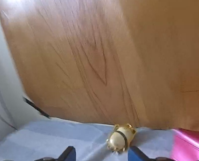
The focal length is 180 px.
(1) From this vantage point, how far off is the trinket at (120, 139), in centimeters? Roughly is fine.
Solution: Close to 28 cm.
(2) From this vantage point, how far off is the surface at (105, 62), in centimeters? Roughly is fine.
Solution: Close to 30 cm.
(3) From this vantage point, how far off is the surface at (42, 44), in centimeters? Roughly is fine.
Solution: Close to 36 cm.
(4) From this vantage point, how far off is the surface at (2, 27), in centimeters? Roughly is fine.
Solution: Close to 43 cm.
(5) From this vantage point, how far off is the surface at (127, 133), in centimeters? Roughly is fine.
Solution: Close to 29 cm.
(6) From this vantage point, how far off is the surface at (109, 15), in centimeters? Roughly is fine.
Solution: Close to 25 cm.
